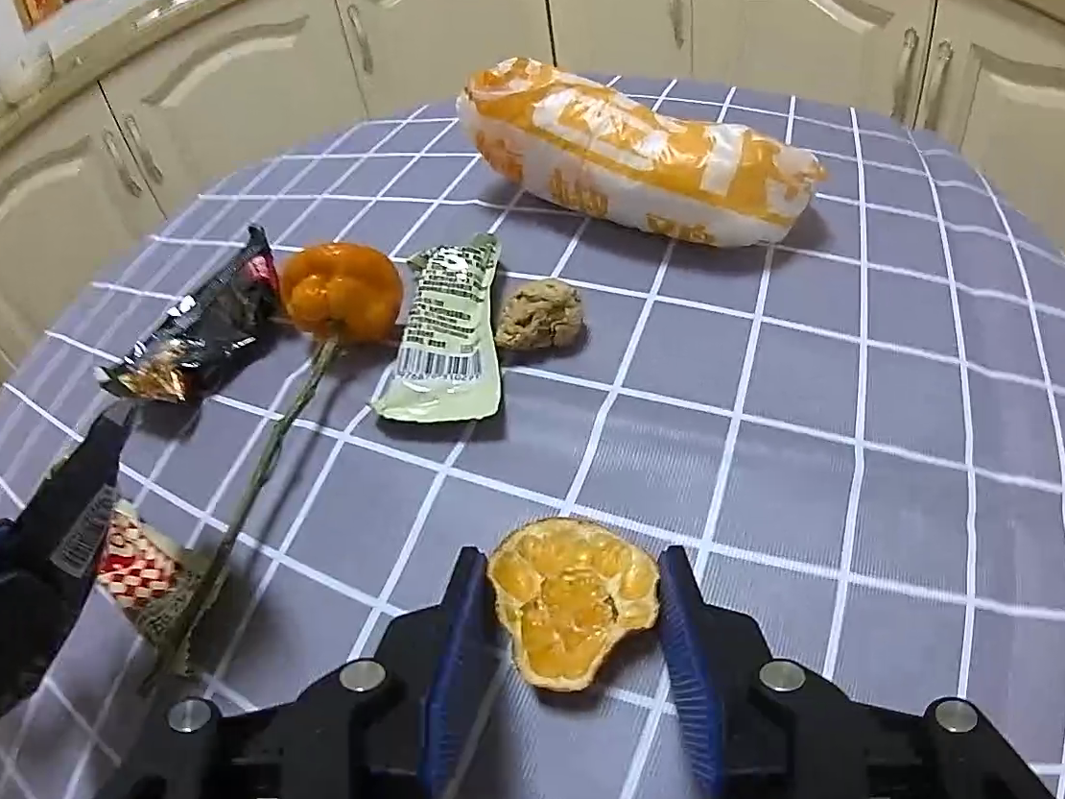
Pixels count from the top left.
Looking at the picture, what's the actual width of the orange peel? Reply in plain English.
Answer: The span of the orange peel from edge to edge is 3.2cm.
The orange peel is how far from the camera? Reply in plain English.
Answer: The camera depth at the orange peel is 11.4cm.
